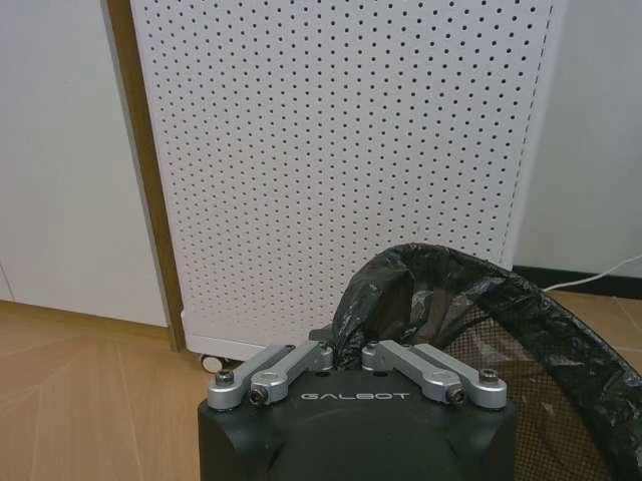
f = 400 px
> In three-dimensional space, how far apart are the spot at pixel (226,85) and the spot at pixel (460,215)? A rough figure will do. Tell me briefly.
Looks like 15 inches.
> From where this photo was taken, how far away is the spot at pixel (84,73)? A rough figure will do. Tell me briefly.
Looks like 25 inches.
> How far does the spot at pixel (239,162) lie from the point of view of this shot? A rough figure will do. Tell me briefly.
Estimated at 23 inches.
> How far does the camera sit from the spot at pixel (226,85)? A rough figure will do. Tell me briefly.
Roughly 22 inches from the viewpoint.
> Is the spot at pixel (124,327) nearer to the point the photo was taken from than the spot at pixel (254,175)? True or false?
False.
